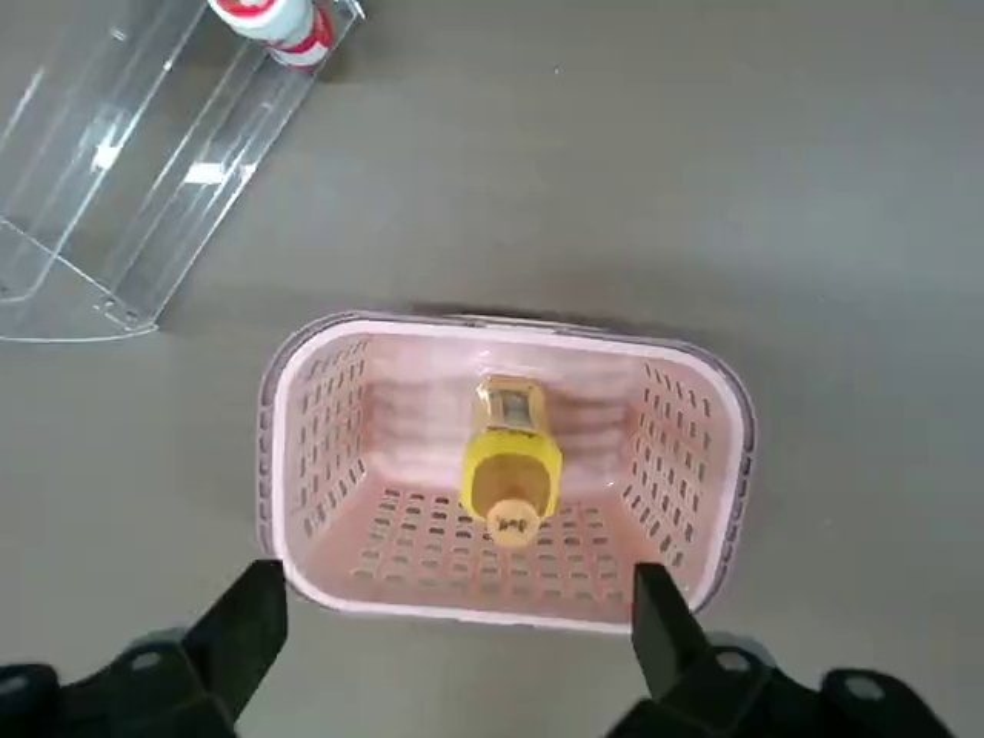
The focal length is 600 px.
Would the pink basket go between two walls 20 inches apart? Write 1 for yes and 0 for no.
1

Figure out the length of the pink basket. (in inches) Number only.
11.8

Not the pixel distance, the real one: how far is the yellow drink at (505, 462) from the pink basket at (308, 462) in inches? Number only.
5.7

